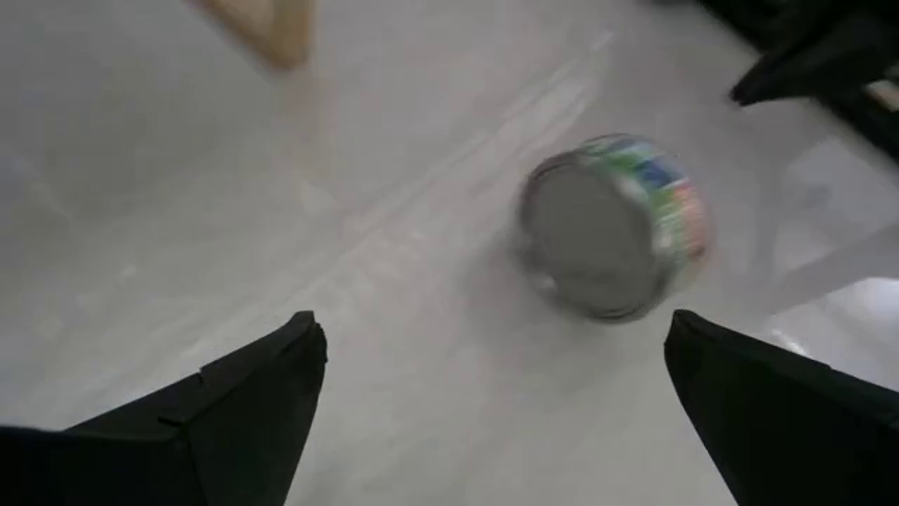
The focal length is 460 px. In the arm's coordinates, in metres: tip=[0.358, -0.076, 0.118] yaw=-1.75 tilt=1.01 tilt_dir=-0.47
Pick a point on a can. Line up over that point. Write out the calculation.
Can: at (613, 224)
Going straight down, the gripper lands at: (373, 435)
Offset right in the picture ~ 0.071 m
Offset up in the picture ~ 0.073 m
Picture right, in the arm's axes = (cos(yaw), sin(yaw)) = (cos(-1.75), sin(-1.75)) = (-0.178, -0.984)
Picture up, in the arm's axes = (-sin(yaw), cos(yaw)) = (0.984, -0.178)
Move = offset right * picture right + offset up * picture up = 0.071 * (-0.178, -0.984) + 0.073 * (0.984, -0.178) = (0.059, -0.083) m
Goal = tip + move = (0.358, -0.076) + (0.059, -0.083) = (0.417, -0.159) m
Length of the move = sqrt(0.059**2 + (-0.083)**2) = 0.102 m
Lined up to begin with (within 0.02 m)? 0.102 >= 0.02, so no
